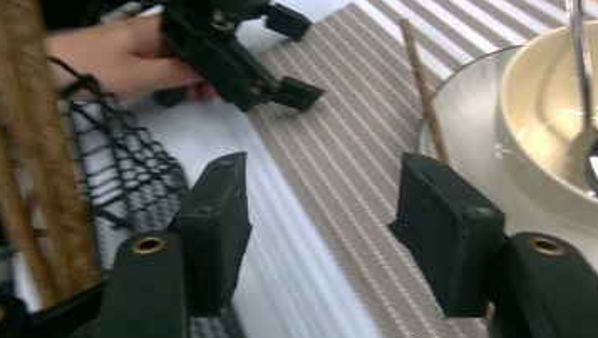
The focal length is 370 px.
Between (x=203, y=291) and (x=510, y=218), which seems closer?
(x=203, y=291)

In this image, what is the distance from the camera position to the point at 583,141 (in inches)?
8.32

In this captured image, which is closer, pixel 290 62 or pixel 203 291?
pixel 203 291

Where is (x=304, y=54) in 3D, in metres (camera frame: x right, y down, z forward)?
(0.005, -0.108, 0.341)

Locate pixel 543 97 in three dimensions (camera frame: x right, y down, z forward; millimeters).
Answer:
(161, -47, 239)

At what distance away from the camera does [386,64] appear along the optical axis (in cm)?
31.7

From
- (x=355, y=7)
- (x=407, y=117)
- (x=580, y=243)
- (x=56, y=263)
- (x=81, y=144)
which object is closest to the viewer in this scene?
(x=56, y=263)

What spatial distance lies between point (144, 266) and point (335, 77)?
28.0cm

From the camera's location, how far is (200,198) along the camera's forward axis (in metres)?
0.077

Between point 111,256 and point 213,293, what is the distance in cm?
23.7

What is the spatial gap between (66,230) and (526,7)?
380 mm

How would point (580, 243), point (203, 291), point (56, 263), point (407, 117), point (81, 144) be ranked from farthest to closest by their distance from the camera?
point (81, 144) → point (407, 117) → point (580, 243) → point (56, 263) → point (203, 291)

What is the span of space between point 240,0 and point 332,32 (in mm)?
128

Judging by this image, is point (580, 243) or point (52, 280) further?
point (580, 243)

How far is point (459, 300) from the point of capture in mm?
76

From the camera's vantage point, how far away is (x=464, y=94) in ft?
0.865

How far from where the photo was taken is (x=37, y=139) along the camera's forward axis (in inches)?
3.94

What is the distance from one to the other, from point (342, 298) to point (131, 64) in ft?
0.728

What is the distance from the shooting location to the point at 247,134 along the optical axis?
307 millimetres

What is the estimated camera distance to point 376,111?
0.967ft

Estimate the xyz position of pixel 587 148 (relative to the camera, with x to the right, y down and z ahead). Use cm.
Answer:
(16.4, -1.2, 20.8)

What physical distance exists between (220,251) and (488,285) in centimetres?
5.4

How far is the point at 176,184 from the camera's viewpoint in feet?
0.893
